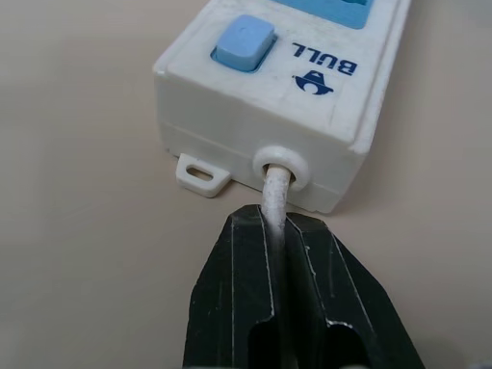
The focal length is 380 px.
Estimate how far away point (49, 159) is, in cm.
12.2
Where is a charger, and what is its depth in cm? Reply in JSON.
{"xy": [275, 77], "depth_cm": 10.0}
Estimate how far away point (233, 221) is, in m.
0.088
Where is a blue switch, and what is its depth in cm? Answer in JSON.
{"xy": [247, 39], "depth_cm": 10.0}
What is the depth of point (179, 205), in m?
0.120
